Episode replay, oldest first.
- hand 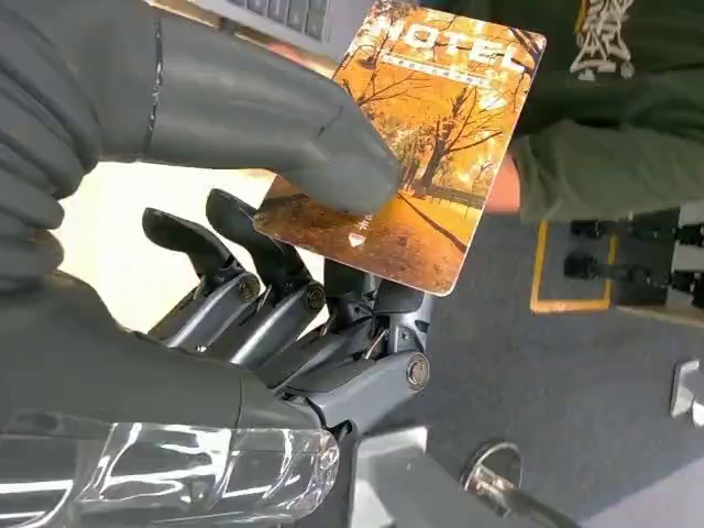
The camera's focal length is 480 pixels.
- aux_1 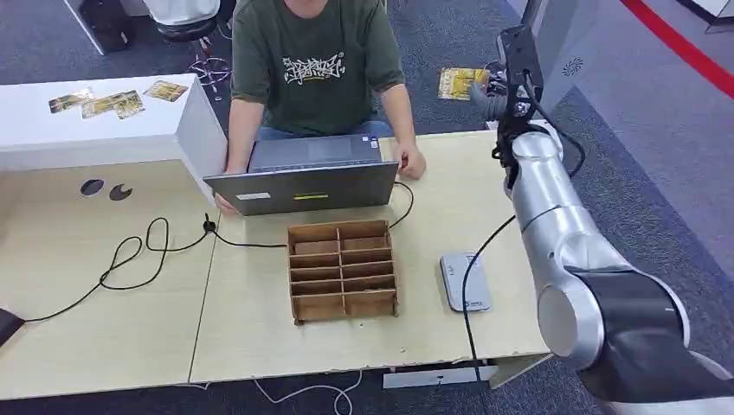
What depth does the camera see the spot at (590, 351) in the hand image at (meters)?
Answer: 2.12
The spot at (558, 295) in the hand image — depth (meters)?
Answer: 1.95
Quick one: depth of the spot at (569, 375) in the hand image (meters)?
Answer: 2.04
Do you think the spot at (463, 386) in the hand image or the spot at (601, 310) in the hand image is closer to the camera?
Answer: spot at (463, 386) in the hand image
